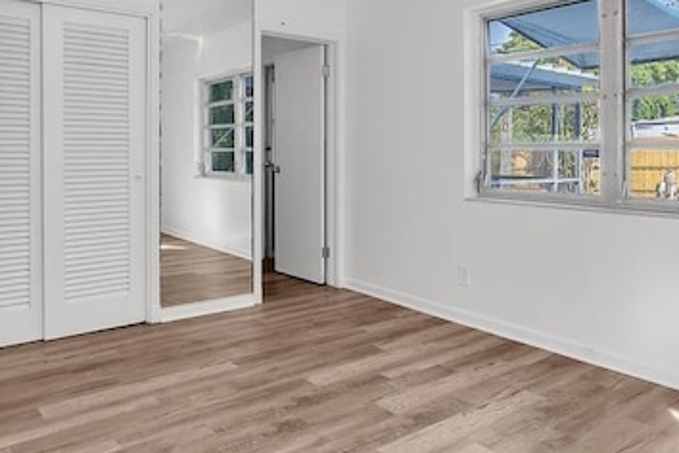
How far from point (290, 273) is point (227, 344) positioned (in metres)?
1.97

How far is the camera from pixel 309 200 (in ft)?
17.3

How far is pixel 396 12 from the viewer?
4428mm

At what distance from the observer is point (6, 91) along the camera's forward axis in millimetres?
3495

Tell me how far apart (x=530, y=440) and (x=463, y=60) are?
246cm

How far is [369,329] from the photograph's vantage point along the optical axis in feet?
13.0

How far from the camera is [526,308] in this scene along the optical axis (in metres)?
3.67

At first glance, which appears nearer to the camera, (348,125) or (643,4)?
(643,4)

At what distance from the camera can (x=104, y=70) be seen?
12.4ft

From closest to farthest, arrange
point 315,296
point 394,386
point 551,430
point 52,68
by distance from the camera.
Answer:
point 551,430 < point 394,386 < point 52,68 < point 315,296

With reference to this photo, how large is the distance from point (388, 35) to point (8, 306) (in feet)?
10.4

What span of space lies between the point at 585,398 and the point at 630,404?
0.19m

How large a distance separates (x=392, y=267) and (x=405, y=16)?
6.29ft

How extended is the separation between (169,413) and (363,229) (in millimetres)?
2505

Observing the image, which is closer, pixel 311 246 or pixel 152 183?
pixel 152 183

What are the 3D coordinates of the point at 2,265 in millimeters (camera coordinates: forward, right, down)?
(3577, -1974, 220)

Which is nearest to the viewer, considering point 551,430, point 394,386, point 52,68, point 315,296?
point 551,430

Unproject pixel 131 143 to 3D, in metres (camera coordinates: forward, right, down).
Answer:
(3.93, -1.37, -0.56)

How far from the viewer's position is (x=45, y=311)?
373 centimetres

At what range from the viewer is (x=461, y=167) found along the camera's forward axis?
4.03m

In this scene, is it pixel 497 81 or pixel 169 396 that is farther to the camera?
pixel 497 81

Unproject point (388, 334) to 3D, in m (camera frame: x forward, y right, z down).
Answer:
(3.86, 0.31, 0.68)

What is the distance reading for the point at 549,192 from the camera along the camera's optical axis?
3655 mm
